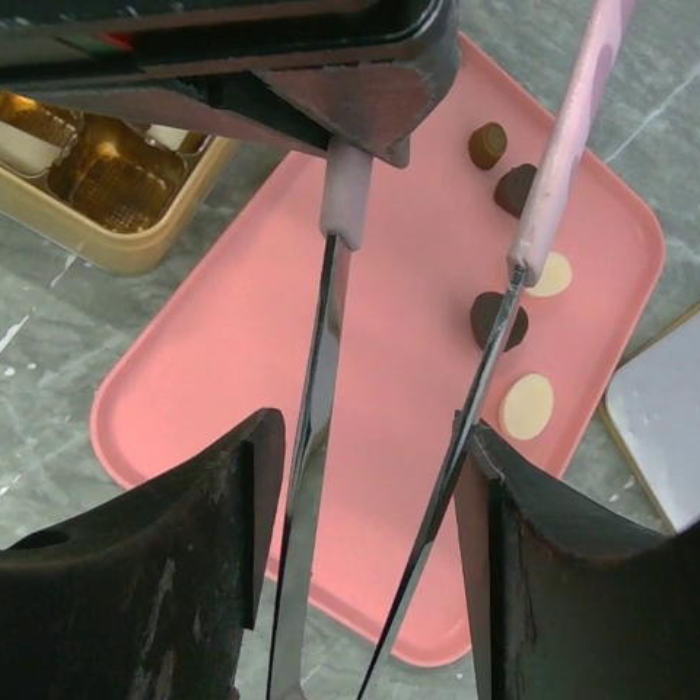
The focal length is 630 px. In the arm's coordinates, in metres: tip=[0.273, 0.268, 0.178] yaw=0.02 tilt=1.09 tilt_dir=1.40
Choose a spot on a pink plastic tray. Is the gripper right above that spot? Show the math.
Pink plastic tray: at (215, 363)
Where the gripper would land: (263, 445)
Gap right in the picture ~ -0.024 m
Gap up in the picture ~ 0.037 m
Picture right, in the arm's axes = (cos(yaw), sin(yaw)) = (cos(0.02), sin(0.02)) = (1.000, 0.020)
Picture up, in the arm's axes = (-sin(yaw), cos(yaw)) = (-0.020, 1.000)
Move = gap right * picture right + gap up * picture up = -0.024 * (1.000, 0.020) + 0.037 * (-0.020, 1.000) = (-0.025, 0.037) m
New position = tip + move = (0.273, 0.268) + (-0.025, 0.037) = (0.248, 0.305) m
Distance to move = sqrt((-0.025)**2 + 0.037**2) = 0.045 m
Lined up (within 0.02 m)? 0.045 >= 0.02, so no
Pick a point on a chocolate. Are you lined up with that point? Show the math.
Chocolate: at (486, 145)
Where the gripper would land: (263, 445)
Gap right in the picture ~ 0.117 m
Gap up in the picture ~ 0.170 m
Picture right, in the arm's axes = (cos(yaw), sin(yaw)) = (cos(0.02), sin(0.02)) = (1.000, 0.020)
Picture up, in the arm's axes = (-sin(yaw), cos(yaw)) = (-0.020, 1.000)
Move = gap right * picture right + gap up * picture up = 0.117 * (1.000, 0.020) + 0.170 * (-0.020, 1.000) = (0.114, 0.172) m
New position = tip + move = (0.273, 0.268) + (0.114, 0.172) = (0.387, 0.440) m
Distance to move = sqrt(0.114**2 + 0.172**2) = 0.206 m
Lined up (within 0.02 m)? 0.206 >= 0.02, so no
